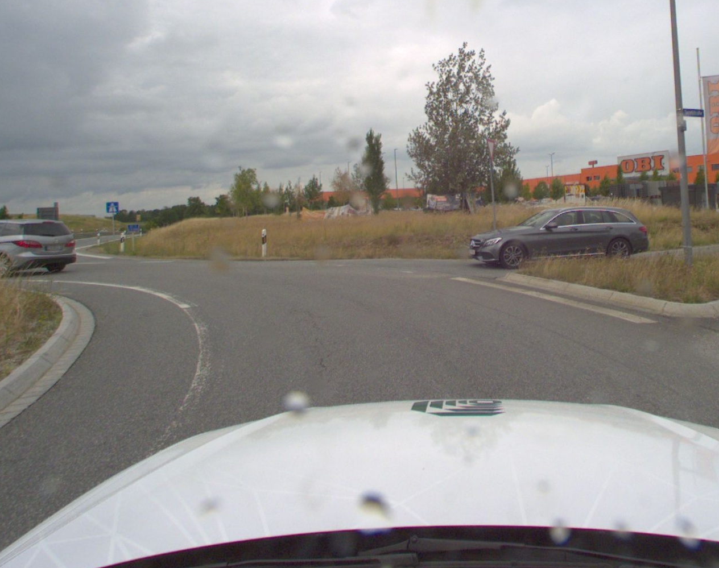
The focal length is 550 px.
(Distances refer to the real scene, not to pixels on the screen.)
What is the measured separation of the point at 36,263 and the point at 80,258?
4.11ft

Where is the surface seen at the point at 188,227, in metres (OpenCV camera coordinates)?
(-12.12, -4.28, 42.64)

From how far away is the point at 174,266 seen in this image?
18338mm

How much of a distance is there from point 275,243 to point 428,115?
49.0 feet

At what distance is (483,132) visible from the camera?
3237 cm

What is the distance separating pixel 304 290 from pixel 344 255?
728cm

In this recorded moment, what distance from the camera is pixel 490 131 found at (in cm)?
3179

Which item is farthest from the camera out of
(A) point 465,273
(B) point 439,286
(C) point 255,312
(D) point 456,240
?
(D) point 456,240

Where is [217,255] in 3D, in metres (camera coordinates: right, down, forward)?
(-4.91, -1.11, 20.86)

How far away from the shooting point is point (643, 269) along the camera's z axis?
347 inches

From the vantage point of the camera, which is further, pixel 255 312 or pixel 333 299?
pixel 333 299

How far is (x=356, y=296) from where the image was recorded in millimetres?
9596

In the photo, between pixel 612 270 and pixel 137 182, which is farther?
pixel 137 182

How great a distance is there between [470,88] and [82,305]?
25344 mm

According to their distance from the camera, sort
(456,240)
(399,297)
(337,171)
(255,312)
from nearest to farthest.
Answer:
(255,312) → (399,297) → (456,240) → (337,171)

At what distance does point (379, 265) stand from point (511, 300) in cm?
654

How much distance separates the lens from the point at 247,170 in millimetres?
56236

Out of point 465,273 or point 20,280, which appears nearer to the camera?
point 20,280

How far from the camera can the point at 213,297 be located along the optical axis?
34.7 feet

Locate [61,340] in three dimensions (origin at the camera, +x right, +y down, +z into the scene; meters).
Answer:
(-3.31, 0.57, 7.13)

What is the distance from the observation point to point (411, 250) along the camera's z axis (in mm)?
17512

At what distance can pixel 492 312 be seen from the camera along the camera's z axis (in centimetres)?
769

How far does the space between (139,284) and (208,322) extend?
5.95 m
